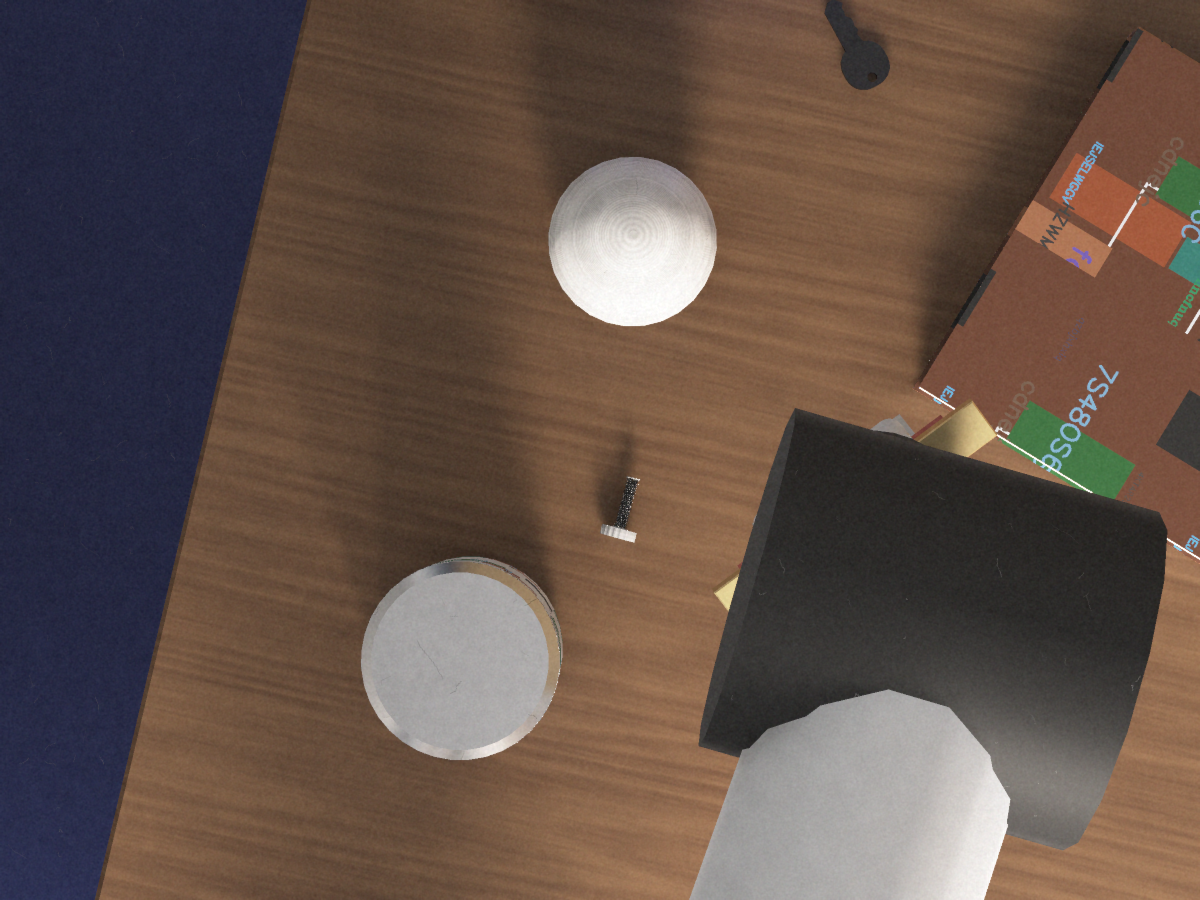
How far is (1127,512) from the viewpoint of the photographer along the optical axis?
0.976 metres

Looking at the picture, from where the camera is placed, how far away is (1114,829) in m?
1.335

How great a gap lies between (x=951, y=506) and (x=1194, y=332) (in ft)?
1.269

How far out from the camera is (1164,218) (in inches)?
51.63

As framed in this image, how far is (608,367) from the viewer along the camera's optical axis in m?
1.338

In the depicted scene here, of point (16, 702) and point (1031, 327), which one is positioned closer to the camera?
point (1031, 327)

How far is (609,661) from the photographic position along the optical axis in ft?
4.384

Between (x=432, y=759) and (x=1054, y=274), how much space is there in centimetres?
31.6

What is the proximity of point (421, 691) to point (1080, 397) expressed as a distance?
29.2 centimetres

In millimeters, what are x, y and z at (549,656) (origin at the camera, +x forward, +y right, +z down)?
(1227, -19, 77)

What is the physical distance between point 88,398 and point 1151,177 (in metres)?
0.925

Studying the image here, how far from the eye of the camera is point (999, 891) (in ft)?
4.380

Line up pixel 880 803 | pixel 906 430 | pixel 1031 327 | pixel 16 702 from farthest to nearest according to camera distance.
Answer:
pixel 16 702 → pixel 1031 327 → pixel 906 430 → pixel 880 803

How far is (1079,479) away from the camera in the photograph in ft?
4.298

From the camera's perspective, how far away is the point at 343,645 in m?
1.336

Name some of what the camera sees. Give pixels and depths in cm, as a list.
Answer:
- key (857, 51): 133.7 cm
- ball (632, 241): 127.2 cm

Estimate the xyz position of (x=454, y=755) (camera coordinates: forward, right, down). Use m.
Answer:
(1.228, -0.054, 0.114)
